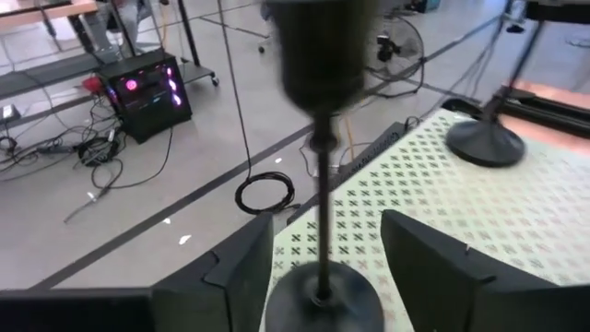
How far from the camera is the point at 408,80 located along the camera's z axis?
8.456 feet

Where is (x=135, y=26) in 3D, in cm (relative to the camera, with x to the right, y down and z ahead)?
(-148.6, -130.5, 270.2)

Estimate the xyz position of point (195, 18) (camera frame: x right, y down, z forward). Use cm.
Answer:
(-153.2, -226.2, 446.5)

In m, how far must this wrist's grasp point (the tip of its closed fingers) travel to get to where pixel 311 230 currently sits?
0.12

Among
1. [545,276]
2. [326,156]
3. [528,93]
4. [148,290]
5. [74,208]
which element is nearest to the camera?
[148,290]

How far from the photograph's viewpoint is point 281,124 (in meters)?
2.20

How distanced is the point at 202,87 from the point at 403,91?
70.01 inches

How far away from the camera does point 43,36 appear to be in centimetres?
201.0

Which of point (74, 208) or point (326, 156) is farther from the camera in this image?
point (74, 208)

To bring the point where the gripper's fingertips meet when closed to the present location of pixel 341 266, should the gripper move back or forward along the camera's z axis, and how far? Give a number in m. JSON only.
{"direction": "forward", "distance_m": 0.079}

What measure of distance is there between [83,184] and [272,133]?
1.21 meters

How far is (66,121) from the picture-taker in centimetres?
224.9

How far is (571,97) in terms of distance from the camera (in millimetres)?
600

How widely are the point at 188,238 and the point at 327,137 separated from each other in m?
1.50

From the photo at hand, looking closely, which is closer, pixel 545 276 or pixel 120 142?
pixel 545 276

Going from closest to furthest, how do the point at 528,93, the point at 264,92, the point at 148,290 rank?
the point at 148,290 < the point at 528,93 < the point at 264,92

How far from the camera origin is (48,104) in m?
2.04

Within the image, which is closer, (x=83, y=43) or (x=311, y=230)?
(x=311, y=230)

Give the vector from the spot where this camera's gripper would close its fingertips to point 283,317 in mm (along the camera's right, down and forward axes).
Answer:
(-18, 63, 54)

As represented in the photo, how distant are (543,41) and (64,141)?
4502 millimetres

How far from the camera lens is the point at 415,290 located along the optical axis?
82mm

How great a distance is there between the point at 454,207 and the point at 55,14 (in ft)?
7.26

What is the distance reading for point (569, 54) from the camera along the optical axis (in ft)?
9.23

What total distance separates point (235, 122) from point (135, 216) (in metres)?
0.99

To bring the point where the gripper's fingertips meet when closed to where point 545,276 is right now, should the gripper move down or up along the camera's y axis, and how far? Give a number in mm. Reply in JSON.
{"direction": "down", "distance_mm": 48}

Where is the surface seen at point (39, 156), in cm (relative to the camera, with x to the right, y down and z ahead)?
(-178.4, -8.8, 203.7)

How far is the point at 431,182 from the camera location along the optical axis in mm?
256
